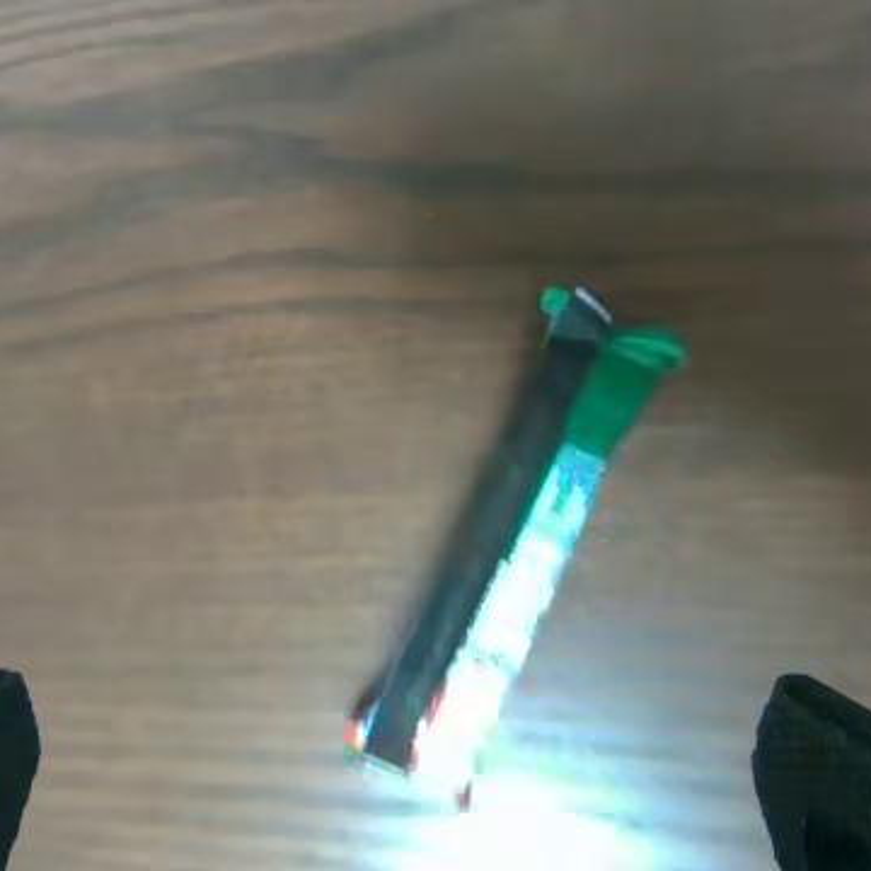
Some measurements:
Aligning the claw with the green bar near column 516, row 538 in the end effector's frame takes 35 millimeters right and 47 millimeters down.
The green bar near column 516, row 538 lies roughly 124 millimeters from the fingertips.
